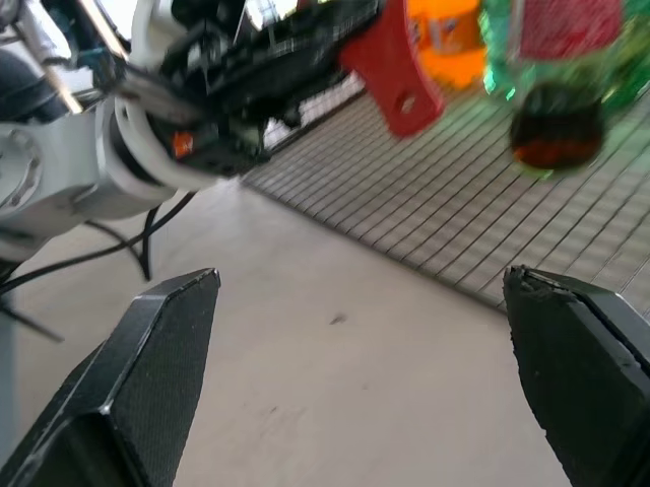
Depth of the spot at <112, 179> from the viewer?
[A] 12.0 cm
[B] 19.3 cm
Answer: [B] 19.3 cm
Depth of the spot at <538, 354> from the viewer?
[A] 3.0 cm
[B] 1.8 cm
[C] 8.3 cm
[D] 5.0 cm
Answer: [C] 8.3 cm
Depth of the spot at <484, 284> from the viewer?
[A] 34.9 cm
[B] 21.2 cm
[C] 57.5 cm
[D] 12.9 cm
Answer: [B] 21.2 cm
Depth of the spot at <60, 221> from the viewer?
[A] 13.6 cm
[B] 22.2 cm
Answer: [B] 22.2 cm
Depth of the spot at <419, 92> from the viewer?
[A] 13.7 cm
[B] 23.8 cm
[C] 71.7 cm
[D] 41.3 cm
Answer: [A] 13.7 cm
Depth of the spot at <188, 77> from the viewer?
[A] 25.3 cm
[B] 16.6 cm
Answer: [B] 16.6 cm
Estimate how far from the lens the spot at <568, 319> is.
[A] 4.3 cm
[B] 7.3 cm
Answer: [B] 7.3 cm
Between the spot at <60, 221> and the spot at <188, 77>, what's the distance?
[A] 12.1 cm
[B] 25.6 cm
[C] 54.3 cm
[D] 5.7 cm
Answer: [A] 12.1 cm
